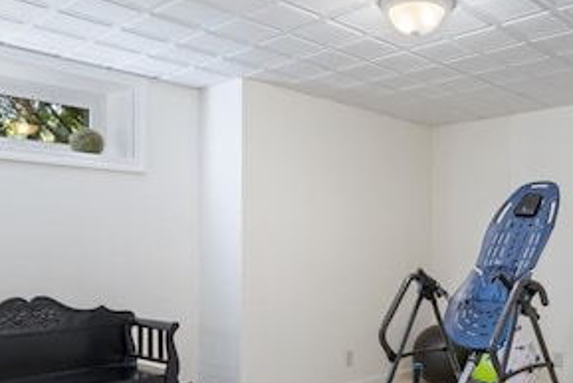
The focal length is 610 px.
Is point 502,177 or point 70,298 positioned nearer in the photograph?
point 70,298

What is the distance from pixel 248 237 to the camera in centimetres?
442

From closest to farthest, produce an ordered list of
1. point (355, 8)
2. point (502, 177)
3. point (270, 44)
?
point (355, 8), point (270, 44), point (502, 177)

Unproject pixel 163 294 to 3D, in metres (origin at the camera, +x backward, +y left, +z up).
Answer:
(-4.56, 0.85, -0.75)

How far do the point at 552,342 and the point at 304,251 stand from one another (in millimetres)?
2139

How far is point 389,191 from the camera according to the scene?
211 inches

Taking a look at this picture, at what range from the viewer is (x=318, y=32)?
3443mm

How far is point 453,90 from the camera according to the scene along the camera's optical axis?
442 centimetres

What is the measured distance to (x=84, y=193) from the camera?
4.26 m

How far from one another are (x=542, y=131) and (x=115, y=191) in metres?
3.29

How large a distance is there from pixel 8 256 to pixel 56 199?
0.44m

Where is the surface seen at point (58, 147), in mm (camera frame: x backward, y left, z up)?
(-4340, 1428, 256)

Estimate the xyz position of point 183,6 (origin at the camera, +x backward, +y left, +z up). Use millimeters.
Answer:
(-3213, 467, 875)

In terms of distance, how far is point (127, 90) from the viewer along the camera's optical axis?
455cm

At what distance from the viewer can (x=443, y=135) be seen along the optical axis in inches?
223

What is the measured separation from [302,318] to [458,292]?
5.29ft

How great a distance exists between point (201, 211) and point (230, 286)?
666 millimetres

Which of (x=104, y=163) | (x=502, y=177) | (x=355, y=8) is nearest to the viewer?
(x=355, y=8)

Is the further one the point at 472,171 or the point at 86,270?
the point at 472,171

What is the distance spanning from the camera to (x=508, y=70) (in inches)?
152

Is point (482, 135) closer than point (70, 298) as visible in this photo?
No

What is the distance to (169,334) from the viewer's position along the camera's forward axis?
381 centimetres

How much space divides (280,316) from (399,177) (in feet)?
5.71
